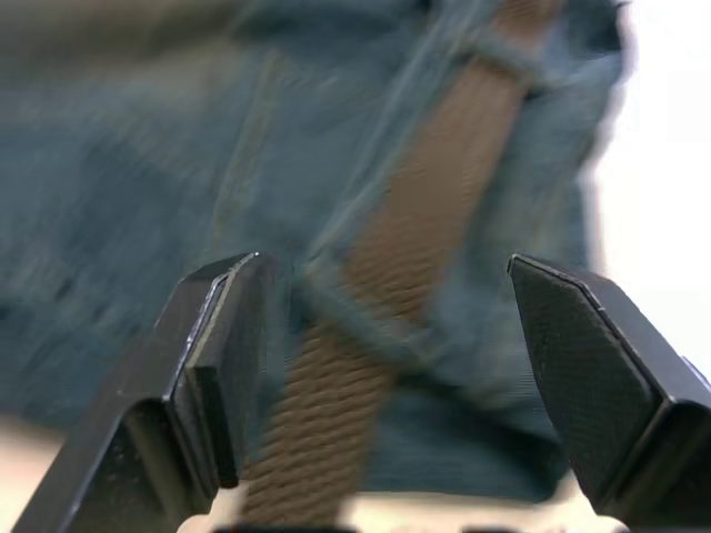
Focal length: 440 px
In this picture, how far from the camera is the spot at pixel (439, 191)?
Answer:
Depth: 151 millimetres.
How far is the spot at pixel (51, 93) located from the spot at pixel (311, 68)?
Answer:
The distance is about 101 millimetres.
Of the spot at pixel (311, 68) and the spot at pixel (51, 93), which has the smaller depth?
Answer:
The spot at pixel (51, 93), I think.
Let me know the depth of the spot at pixel (286, 48).
Answer:
Looks like 198 millimetres.
How far is the spot at pixel (381, 378) from me, looking through this camera?
Answer:
Close to 137 millimetres.
What is the distance between the spot at pixel (286, 48) and the spot at pixel (468, 461), measured point to point?
Answer:
They're about 186 millimetres apart.
What is the depth value of the spot at pixel (504, 199)?
Answer:
Looks like 165 millimetres.
